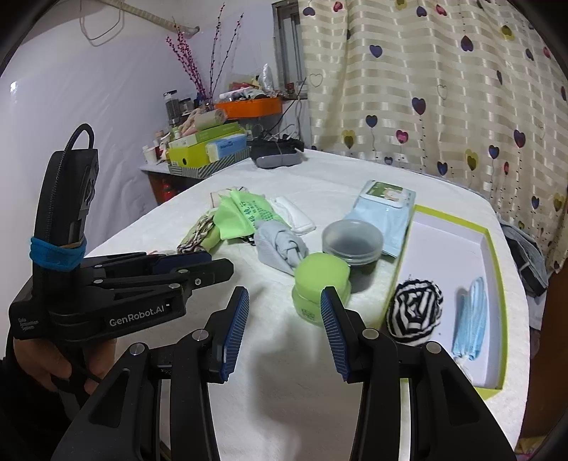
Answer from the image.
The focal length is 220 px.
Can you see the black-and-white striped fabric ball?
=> yep
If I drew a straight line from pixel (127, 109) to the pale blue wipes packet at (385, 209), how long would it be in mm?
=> Close to 1285 millimeters.
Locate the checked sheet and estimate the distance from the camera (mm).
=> I can't answer that: there isn't a checked sheet in the photo.
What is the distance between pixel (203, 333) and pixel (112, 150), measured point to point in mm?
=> Roughly 1260 millimeters in a straight line.
